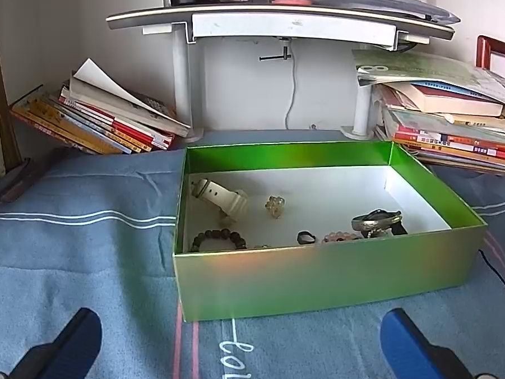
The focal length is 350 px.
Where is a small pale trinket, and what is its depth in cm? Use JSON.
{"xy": [275, 205], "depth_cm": 39.6}
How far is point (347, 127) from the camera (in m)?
0.674
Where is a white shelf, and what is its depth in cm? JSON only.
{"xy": [278, 22], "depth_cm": 34.5}
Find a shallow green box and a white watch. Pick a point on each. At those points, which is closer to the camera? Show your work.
Shallow green box: at (323, 277), depth ≈ 25.7 cm
White watch: at (219, 193), depth ≈ 34.9 cm
Comparison: 25.7 < 34.9
Closer to the camera: shallow green box
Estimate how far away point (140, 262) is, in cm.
33.5
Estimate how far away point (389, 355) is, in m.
0.100
